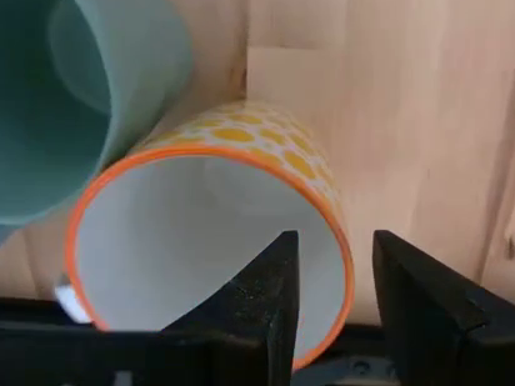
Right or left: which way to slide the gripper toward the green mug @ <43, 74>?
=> Left
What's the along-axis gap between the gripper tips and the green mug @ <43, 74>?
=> ~3.7 in
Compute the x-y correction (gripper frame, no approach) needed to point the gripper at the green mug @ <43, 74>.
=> Left: 5.1 in, then up: 1.3 in
